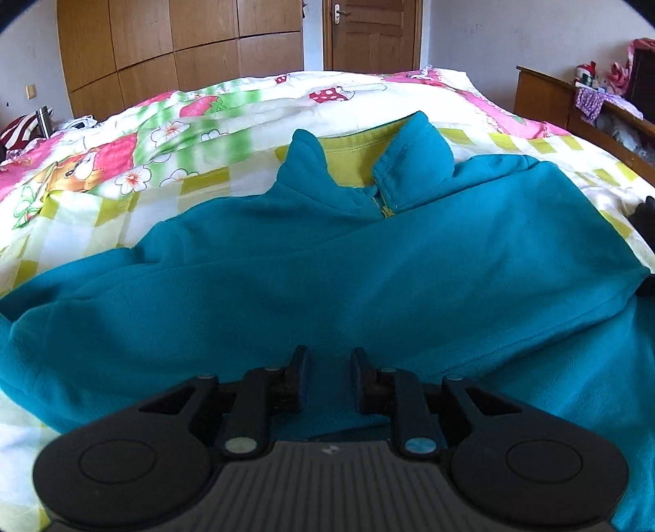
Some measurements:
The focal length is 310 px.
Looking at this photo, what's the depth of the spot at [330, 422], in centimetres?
11.5
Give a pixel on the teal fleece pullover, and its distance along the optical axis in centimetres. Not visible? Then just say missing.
[368, 262], 17.6 centimetres
